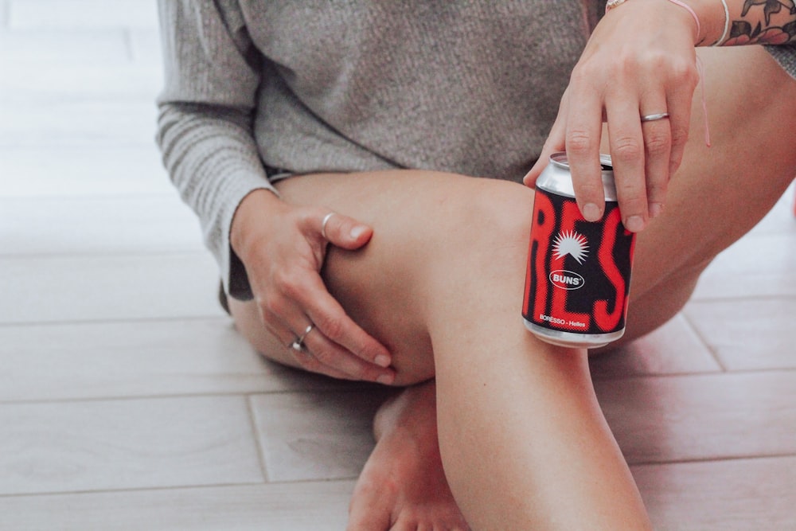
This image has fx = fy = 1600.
The span of the beverage can at 576,263 along its longest direction is 11.6 centimetres.
Measured across, the beverage can at 576,263 comes to 6.2 centimetres.
